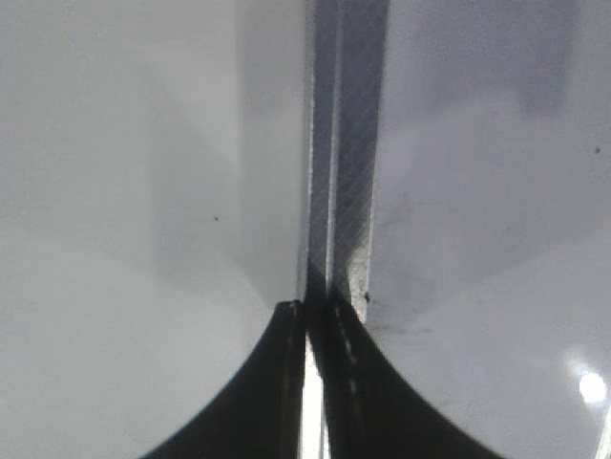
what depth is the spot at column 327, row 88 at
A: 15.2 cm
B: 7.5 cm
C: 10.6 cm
C: 10.6 cm

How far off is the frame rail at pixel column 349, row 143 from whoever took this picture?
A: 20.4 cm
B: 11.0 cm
B: 11.0 cm

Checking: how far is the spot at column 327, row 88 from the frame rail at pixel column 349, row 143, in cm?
1.4 cm

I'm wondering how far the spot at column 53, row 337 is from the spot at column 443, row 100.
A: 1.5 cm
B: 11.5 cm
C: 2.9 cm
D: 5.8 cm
B: 11.5 cm

